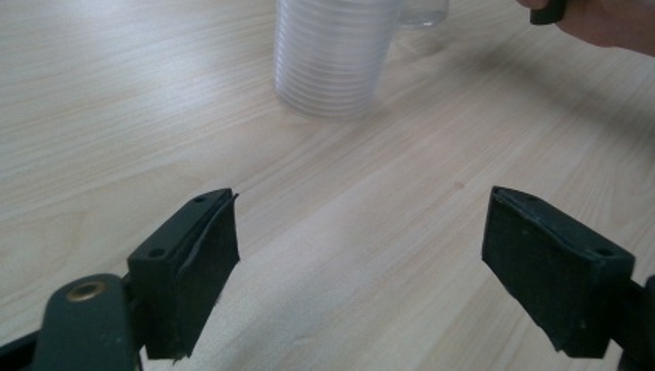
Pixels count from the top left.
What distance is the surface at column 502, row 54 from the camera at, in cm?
31.4
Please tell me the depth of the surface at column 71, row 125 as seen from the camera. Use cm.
18.1
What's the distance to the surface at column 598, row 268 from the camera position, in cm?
6.2
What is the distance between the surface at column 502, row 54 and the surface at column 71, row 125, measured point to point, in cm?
34.6
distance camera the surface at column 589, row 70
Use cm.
32.3
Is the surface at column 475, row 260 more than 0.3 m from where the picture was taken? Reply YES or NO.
NO.
